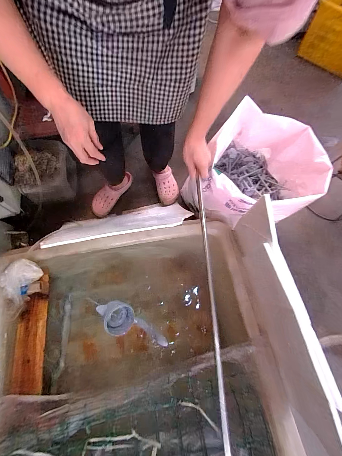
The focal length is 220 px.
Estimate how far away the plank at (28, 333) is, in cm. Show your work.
Opposite edges: (44, 270), (35, 394)
True span ~ 38.4 cm
Span in pixels = sqrt((44 - 35)**2 + (394 - 270)**2) = 124 px
Depth = focal length * true span / span in pixels = 220 * 38.4 / 124 = 68.1 cm
